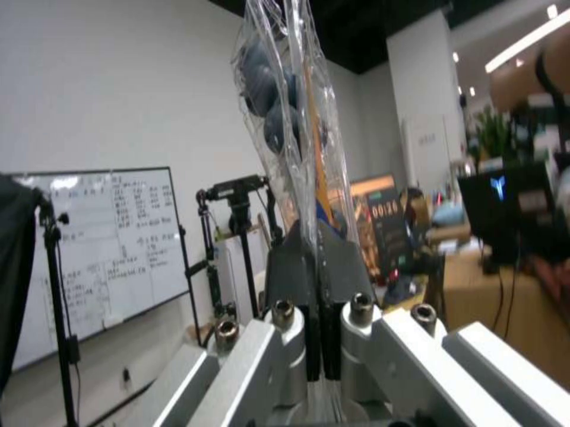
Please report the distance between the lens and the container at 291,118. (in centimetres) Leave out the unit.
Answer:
14.1
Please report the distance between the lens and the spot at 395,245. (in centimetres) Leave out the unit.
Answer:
129.0
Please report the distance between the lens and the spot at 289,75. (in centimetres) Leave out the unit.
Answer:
14.3
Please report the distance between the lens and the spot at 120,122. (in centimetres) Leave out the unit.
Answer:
212.3
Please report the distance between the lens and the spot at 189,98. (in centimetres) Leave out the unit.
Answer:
258.6
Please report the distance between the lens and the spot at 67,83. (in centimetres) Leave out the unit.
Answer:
184.5
